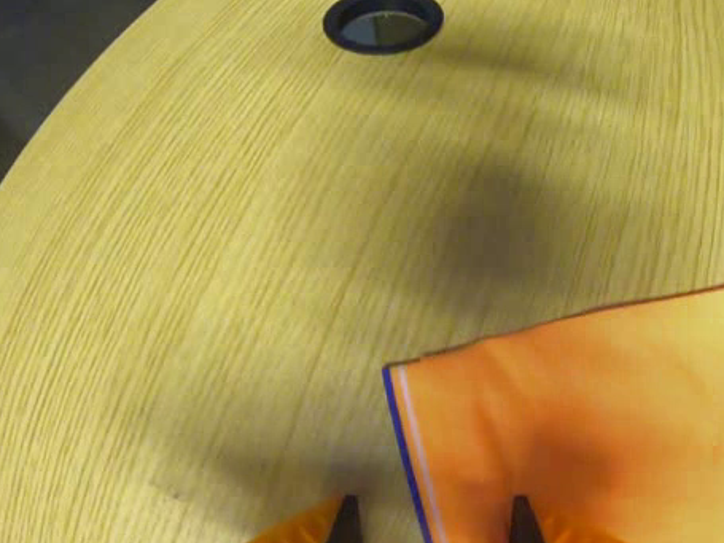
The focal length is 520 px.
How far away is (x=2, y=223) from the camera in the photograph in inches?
8.47

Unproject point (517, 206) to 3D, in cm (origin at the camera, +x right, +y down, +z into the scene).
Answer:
(5.7, -2.8, 18.0)

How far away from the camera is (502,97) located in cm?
19.9

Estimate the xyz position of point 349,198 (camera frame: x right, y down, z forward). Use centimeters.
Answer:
(-0.5, -3.1, 19.0)

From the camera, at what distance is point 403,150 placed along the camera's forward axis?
19.5 cm

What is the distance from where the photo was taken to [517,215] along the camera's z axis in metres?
0.178

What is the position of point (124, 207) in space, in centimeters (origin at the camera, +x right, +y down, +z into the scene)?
(-10.4, -3.2, 20.5)

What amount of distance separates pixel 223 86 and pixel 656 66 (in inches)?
8.17

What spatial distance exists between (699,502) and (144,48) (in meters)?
0.354

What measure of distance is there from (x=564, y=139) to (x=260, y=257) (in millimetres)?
130

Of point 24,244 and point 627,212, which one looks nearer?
point 627,212

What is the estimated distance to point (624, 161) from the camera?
7.07 inches

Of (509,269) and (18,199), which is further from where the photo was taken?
(18,199)

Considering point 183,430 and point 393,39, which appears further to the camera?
point 393,39

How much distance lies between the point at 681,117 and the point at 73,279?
0.277 m

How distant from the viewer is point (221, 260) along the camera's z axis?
187 mm

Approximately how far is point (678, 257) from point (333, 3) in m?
0.220

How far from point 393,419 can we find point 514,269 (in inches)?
2.80

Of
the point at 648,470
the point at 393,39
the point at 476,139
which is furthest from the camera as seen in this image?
the point at 393,39

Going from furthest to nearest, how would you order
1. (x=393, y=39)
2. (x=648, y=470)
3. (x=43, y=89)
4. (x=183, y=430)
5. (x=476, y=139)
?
(x=43, y=89) > (x=393, y=39) > (x=476, y=139) > (x=183, y=430) > (x=648, y=470)

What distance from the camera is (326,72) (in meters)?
0.217

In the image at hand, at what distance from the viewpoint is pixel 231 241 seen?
0.622 ft

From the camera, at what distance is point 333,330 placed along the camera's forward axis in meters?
0.171
